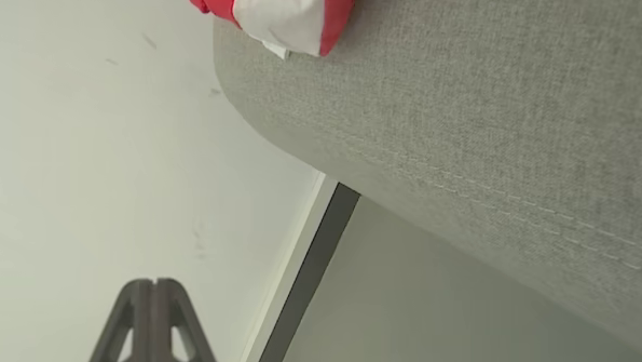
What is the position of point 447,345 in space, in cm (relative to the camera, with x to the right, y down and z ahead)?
(13.8, 18.1, 60.9)

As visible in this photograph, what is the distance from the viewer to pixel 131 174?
0.616 m

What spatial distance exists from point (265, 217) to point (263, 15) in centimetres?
48.3

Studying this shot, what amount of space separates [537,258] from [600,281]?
0.086ft

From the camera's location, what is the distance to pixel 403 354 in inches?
25.62

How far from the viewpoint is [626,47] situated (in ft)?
0.557

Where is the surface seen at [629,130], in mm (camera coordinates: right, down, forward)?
(81, -12, 169)

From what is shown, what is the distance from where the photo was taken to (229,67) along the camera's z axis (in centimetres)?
43.5

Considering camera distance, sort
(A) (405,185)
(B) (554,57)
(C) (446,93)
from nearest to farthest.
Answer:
1. (B) (554,57)
2. (C) (446,93)
3. (A) (405,185)

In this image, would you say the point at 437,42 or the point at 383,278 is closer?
the point at 437,42

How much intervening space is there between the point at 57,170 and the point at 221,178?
203 mm

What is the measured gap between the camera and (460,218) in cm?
25.2

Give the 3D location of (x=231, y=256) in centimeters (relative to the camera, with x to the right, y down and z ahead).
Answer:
(-11.7, 10.0, 71.0)

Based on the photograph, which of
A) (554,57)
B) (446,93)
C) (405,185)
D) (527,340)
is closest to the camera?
(554,57)

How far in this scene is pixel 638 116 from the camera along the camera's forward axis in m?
0.167

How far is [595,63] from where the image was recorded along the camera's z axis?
0.177m

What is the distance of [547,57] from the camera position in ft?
0.625

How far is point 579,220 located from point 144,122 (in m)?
0.510

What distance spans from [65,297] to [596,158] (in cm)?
61.9

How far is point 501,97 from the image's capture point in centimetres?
20.6

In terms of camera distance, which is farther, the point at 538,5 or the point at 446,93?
the point at 446,93

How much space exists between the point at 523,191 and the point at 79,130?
50.5 centimetres

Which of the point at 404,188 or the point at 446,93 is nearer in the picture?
the point at 446,93
